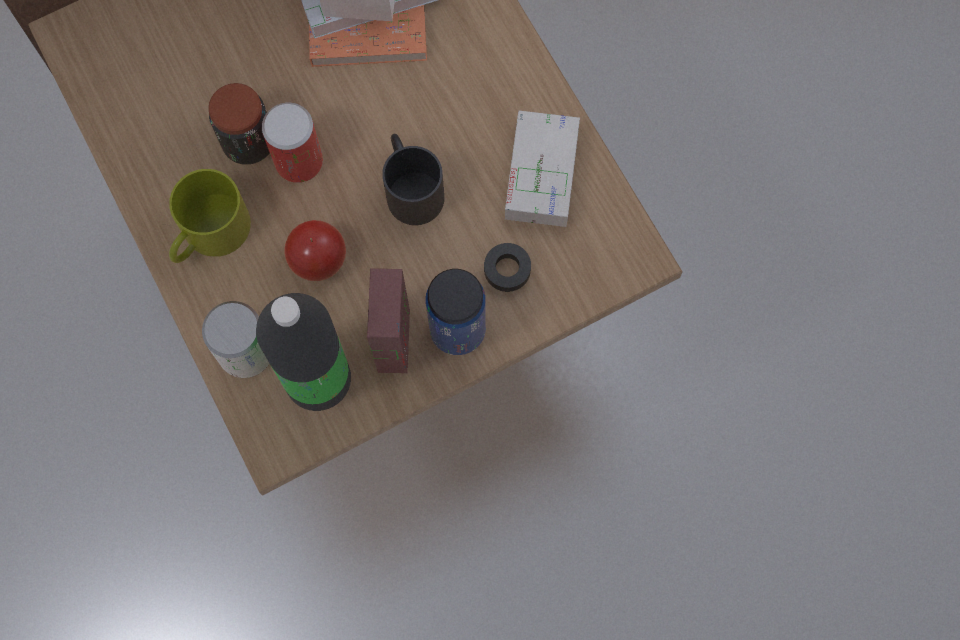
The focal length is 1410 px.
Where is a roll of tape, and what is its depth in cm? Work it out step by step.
Position in the image: (511, 254)
Opposite edges: (507, 243), (507, 291)
Apparent size = 291 - 243 = 48 px
Real size ≈ 6.6 cm
Depth = focal length · real size / apparent size = 1410 · 6.6 / 48 = 193.9 cm
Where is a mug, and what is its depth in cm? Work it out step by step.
Position in the image: (413, 183)
Opposite edges: (410, 146), (416, 224)
Apparent size = √((416 - 410)² + (224 - 146)²) = 78 px
Real size ≈ 10.5 cm
Depth = focal length · real size / apparent size = 1410 · 10.5 / 78 = 189.8 cm
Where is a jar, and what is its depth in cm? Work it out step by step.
Position in the image: (456, 311)
Opposite edges: (427, 312), (485, 312)
Apparent size = 485 - 427 = 58 px
Real size ≈ 7.2 cm
Depth = focal length · real size / apparent size = 1410 · 7.2 / 58 = 175.0 cm
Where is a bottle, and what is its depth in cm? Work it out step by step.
Position in the image: (304, 351)
Opposite edges: (272, 368), (337, 336)
Apparent size = √((337 - 272)² + (368 - 336)²) = 72 px
Real size ≈ 8.4 cm
Depth = focal length · real size / apparent size = 1410 · 8.4 / 72 = 164.5 cm
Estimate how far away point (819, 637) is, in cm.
235.4
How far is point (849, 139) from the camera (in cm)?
260.7
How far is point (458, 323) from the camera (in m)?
1.716
